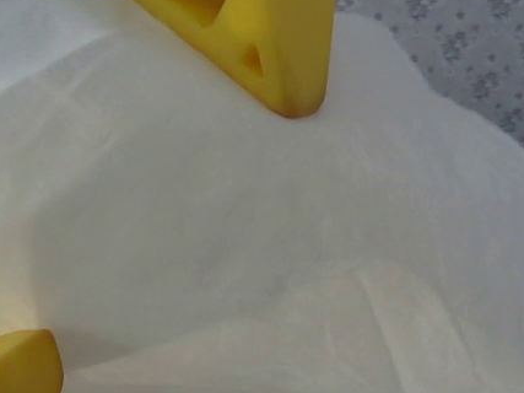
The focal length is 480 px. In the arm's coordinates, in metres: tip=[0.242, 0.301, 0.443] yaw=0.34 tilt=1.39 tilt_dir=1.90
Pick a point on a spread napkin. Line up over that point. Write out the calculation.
Spread napkin: pixel (266, 242)
Where the gripper would land: (297, 350)
Gap right in the picture ≈ -0.006 m
Gap up in the picture ≈ 0.008 m
Picture right, in the arm's axes = (cos(yaw), sin(yaw)) = (cos(0.34), sin(0.34)) = (0.943, 0.333)
Picture up, in the arm's axes = (-sin(yaw), cos(yaw)) = (-0.333, 0.943)
Move = gap right · picture right + gap up · picture up = -0.006 · (0.943, 0.333) + 0.008 · (-0.333, 0.943) = (-0.008, 0.006) m
Goal = tip + move = (0.242, 0.301) + (-0.008, 0.006) = (0.234, 0.307) m
Length of the move = √((-0.008)² + 0.006²) = 0.010 m
Already lined up (within 0.02 m)? 0.010 < 0.02, so yes
